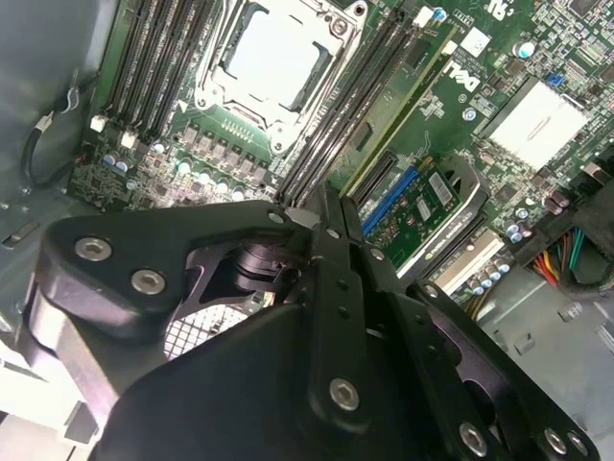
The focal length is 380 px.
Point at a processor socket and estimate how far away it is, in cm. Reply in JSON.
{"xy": [278, 55], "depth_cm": 21.9}
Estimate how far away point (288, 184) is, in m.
0.267
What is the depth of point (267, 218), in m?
0.118
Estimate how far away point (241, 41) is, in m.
0.216
